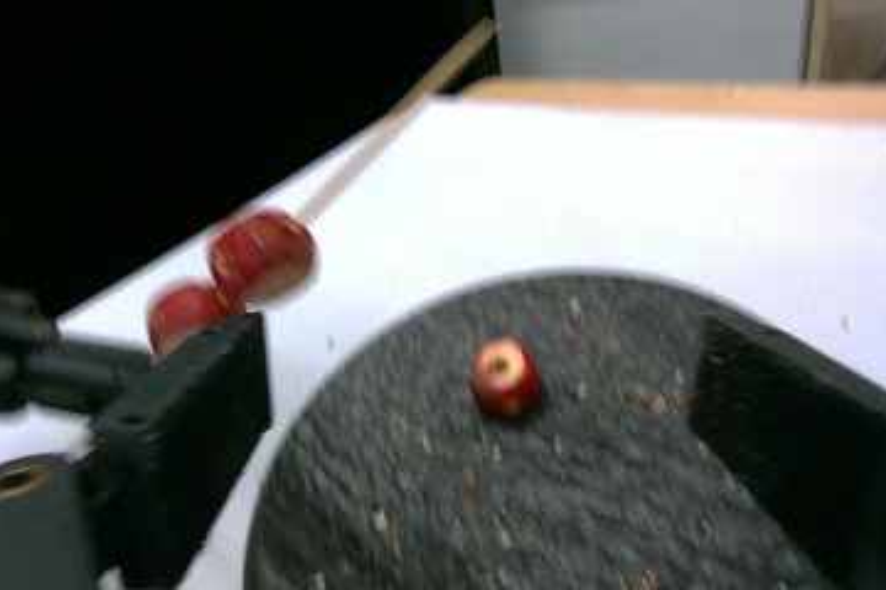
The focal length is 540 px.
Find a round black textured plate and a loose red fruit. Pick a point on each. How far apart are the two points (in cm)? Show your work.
Round black textured plate: pixel (599, 490), depth ≈ 18.4 cm
Loose red fruit: pixel (505, 377), depth ≈ 21.3 cm
Gap across the image ≈ 4.5 cm
Depth gap = 21.3 − 18.4 = 2.9 cm
Straight-line distance = √(gap across the image² + depth gap²) = √(4.5² + 2.9²) = 5.4 cm
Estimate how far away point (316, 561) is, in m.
0.190
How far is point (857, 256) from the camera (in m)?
0.236
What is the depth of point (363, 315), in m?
0.322
